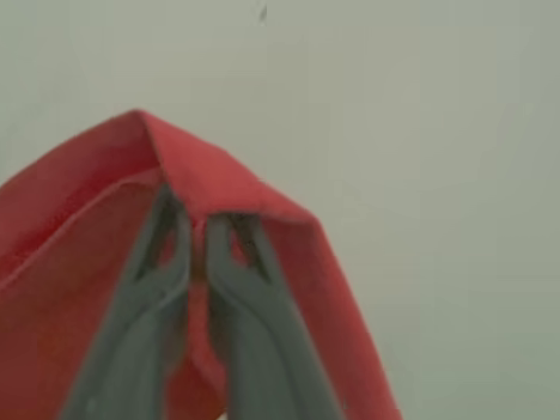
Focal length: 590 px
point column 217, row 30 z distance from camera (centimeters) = 33.9
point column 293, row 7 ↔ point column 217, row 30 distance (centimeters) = 5.0
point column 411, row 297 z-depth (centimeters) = 53.3
